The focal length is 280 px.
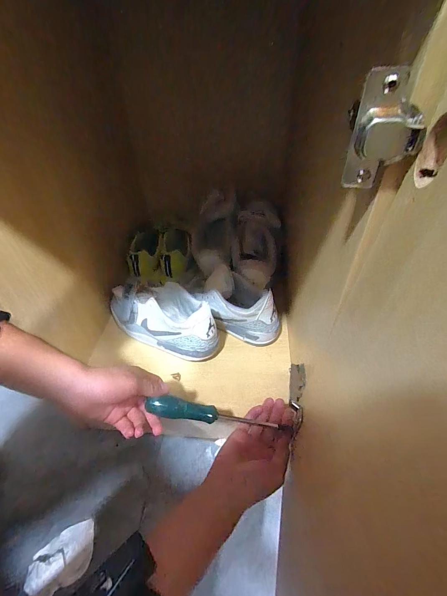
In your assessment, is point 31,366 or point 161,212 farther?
point 161,212

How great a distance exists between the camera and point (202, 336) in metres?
0.485

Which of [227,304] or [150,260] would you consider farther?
[150,260]

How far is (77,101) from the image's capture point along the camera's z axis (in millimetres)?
421

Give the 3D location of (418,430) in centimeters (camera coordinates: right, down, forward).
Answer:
(33.4, 22.8, 48.1)

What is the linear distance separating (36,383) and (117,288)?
0.286 metres

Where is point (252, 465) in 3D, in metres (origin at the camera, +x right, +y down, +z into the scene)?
(0.037, 0.209, 0.349)

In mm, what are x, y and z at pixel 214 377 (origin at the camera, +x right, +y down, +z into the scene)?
(-15, 143, 506)

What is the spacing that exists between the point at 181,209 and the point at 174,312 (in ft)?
0.897

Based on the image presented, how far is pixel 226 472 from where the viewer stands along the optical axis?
0.346 meters

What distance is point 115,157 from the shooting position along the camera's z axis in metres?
0.550

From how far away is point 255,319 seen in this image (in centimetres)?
50.3

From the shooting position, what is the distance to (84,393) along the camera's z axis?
0.329 metres

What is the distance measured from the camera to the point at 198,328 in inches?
18.69

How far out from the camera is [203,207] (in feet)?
2.247

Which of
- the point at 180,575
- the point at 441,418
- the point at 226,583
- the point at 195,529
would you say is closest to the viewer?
the point at 180,575

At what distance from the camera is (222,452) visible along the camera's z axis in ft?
1.199

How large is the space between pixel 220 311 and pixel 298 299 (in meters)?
0.149

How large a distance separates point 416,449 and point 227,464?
35.0 centimetres

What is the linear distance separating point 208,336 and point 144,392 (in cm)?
15.8

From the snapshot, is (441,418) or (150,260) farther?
(150,260)

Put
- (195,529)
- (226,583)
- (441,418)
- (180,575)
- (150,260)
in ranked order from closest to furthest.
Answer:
(180,575)
(195,529)
(226,583)
(441,418)
(150,260)

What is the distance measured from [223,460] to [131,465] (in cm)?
23.0
